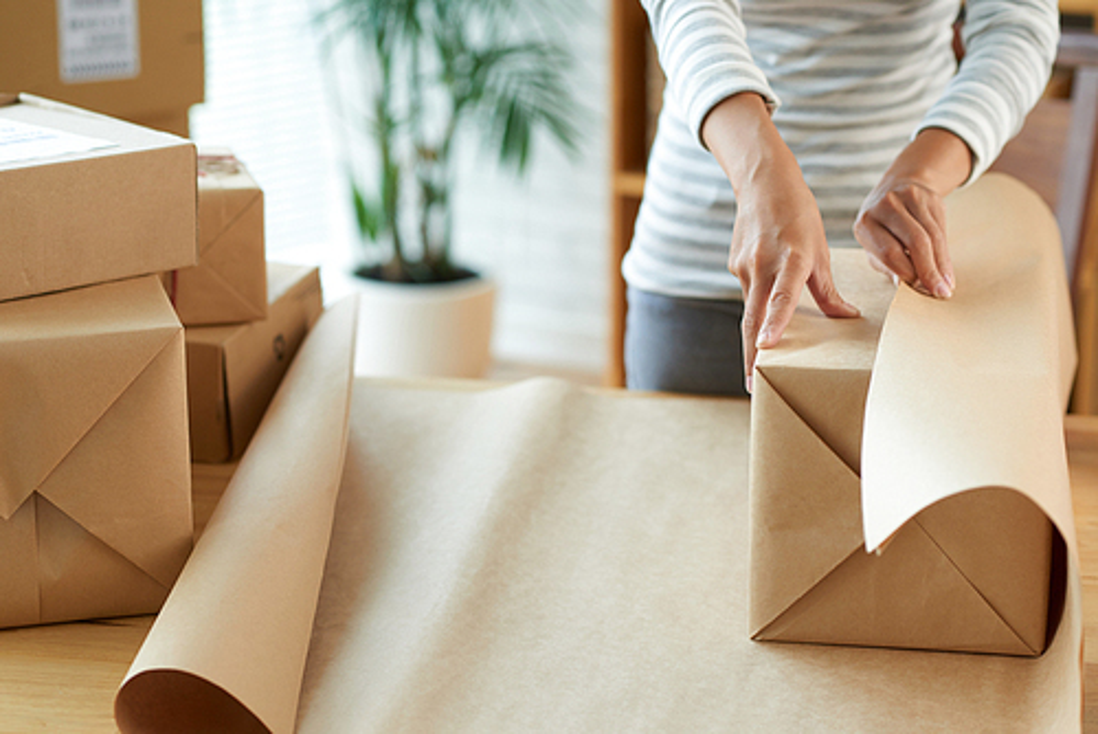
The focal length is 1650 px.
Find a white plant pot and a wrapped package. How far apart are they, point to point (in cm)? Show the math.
White plant pot: at (424, 328), depth ≈ 306.1 cm
Wrapped package: at (824, 449), depth ≈ 99.7 cm
Gap in the image plane ≈ 41.5 cm
Depth gap = 306.1 - 99.7 = 206.4 cm
Total distance = sqrt(gap in the image plane^2 + depth gap^2) = sqrt(41.5^2 + 206.4^2) = 210.5 cm
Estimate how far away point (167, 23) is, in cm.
139.8
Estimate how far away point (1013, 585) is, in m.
0.996
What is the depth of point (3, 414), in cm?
98.4
